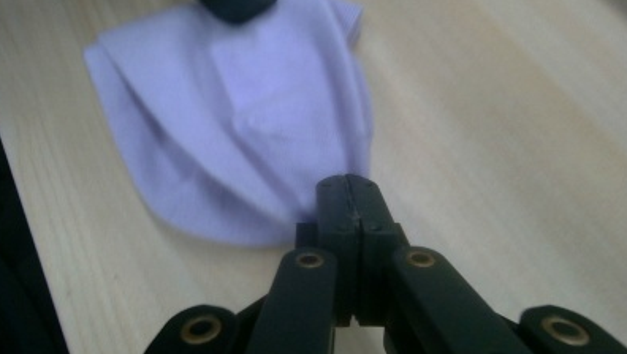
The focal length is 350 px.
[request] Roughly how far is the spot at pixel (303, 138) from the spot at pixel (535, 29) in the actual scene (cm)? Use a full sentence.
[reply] In the real scene, the spot at pixel (303, 138) and the spot at pixel (535, 29) are separated by 11.1 cm, point to point.
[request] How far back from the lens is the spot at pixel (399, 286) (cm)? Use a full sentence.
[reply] The z-distance from the camera to the spot at pixel (399, 286) is 6.4 cm.
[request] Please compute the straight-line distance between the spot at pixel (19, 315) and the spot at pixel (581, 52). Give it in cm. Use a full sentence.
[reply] The direct distance between the spot at pixel (19, 315) and the spot at pixel (581, 52) works out to 30.5 cm.
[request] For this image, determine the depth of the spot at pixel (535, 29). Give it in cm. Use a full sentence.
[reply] The spot at pixel (535, 29) has a depth from the camera of 13.7 cm.
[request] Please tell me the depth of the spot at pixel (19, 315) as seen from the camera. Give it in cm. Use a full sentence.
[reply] From the viewpoint of this photo, the spot at pixel (19, 315) is 19.3 cm away.
